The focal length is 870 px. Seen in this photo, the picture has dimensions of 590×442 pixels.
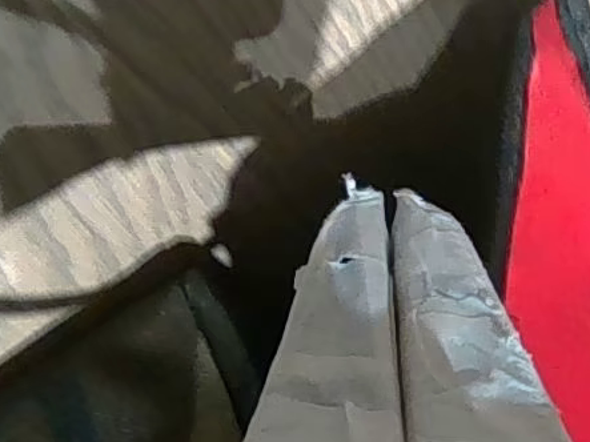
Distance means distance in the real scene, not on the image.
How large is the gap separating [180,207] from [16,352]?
65 mm

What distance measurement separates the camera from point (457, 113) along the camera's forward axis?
10.55 inches

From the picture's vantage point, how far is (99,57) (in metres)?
0.222

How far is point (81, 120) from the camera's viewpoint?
0.228 metres

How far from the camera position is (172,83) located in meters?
0.231

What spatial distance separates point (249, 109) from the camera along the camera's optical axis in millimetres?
242

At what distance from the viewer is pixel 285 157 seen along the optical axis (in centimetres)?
25.5

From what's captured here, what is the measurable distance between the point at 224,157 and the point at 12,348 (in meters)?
0.084

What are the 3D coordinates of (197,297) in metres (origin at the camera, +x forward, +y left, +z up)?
(0.235, 0.026, -0.021)

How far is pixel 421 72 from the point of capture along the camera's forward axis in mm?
255

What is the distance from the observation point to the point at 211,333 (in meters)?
0.226

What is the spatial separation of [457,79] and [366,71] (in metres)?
0.031

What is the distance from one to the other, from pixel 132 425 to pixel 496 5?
15.4cm

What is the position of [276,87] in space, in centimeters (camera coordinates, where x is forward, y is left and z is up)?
(24.2, 0.5, 3.6)

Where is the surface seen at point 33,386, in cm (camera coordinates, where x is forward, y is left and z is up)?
(24.4, 7.4, -4.7)

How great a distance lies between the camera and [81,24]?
0.709 feet
